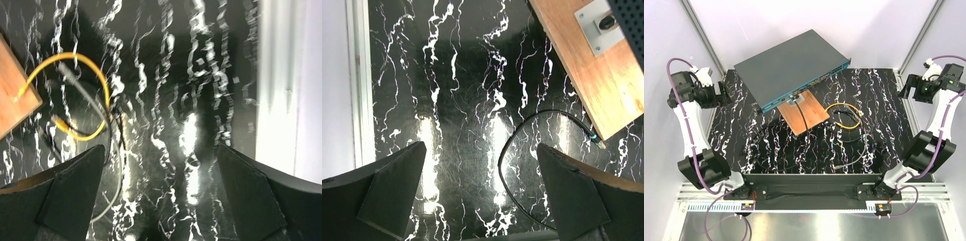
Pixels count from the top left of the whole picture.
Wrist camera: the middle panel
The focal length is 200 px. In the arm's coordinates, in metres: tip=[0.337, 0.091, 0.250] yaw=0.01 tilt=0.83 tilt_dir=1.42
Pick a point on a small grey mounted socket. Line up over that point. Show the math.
Small grey mounted socket: pixel (601, 22)
Where the gripper would land: (460, 126)
Error right in the image ≈ 0.261 m
Error up in the image ≈ 0.201 m
Image right, in the arm's axes = (cos(yaw), sin(yaw)) = (cos(0.01), sin(0.01)) = (1.000, 0.010)
Image up, in the arm's axes = (-sin(yaw), cos(yaw)) = (-0.010, 1.000)
Move = error right * image right + error up * image up = 0.261 * (1.000, 0.010) + 0.201 * (-0.010, 1.000) = (0.259, 0.204) m
Goal = tip + move = (0.337, 0.091) + (0.259, 0.204) = (0.596, 0.295) m
Distance to move = sqrt(0.259^2 + 0.204^2) = 0.330 m
Lined up before the move (within 0.02 m)? 0.330 >= 0.02, so no
